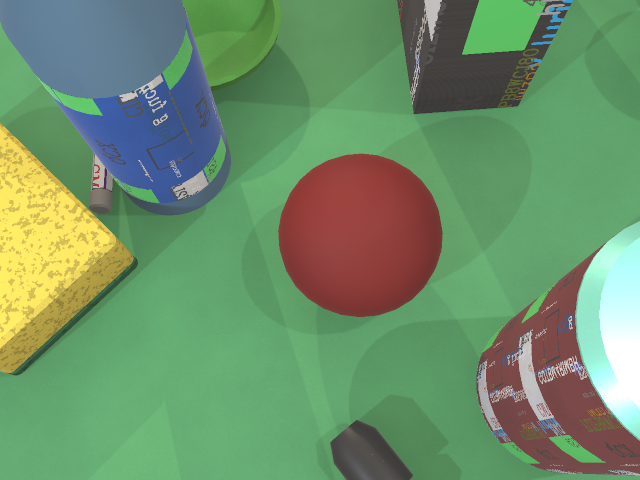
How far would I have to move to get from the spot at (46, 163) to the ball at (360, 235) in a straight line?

17.6 cm

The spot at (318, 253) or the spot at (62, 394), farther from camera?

The spot at (62, 394)

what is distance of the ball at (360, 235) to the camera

22.0 cm

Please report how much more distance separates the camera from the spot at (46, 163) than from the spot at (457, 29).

5.4 cm

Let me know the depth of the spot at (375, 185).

22.6 cm

